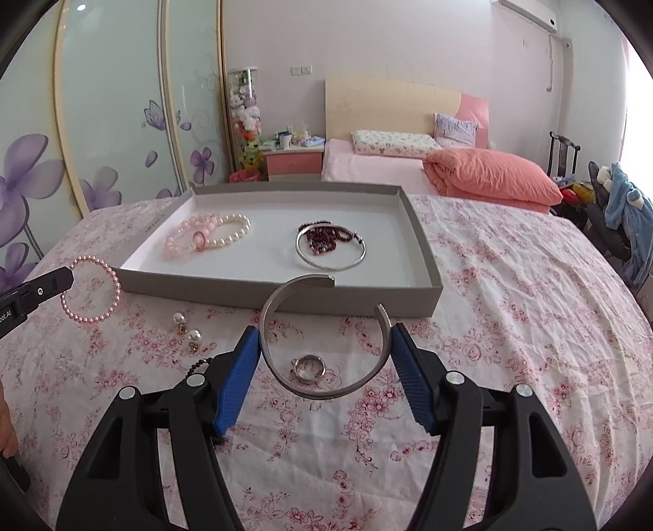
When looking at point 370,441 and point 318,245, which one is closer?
point 370,441

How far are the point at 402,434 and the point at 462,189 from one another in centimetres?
110.2

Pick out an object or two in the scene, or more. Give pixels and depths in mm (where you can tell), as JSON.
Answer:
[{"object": "ring", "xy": [310, 367]}, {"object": "white pearl bracelet", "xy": [236, 231]}, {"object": "pink bead bracelet", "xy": [179, 241]}, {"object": "tray", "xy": [204, 286], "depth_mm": 189}, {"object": "silver open cuff", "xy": [311, 394], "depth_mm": 105}, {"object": "silver bangle", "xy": [330, 263]}]

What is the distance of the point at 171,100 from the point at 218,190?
1334 millimetres

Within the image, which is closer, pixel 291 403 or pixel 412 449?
pixel 412 449

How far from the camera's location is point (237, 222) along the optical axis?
312mm

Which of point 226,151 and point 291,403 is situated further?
point 226,151

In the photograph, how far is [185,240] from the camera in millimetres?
285

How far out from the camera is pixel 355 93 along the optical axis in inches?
66.51

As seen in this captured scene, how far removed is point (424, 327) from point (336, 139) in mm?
2032

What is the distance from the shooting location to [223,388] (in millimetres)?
71

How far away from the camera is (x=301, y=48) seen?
1488 mm

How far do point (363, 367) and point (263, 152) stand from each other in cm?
191.4

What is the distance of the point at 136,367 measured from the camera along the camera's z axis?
0.149 meters

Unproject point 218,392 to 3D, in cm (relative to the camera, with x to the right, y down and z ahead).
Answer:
(-3.5, 4.1, 7.0)

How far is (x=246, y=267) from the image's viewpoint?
0.812ft

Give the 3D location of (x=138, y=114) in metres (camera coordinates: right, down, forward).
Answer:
(-0.977, -0.780, 0.853)

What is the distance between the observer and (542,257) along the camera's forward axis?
255 mm
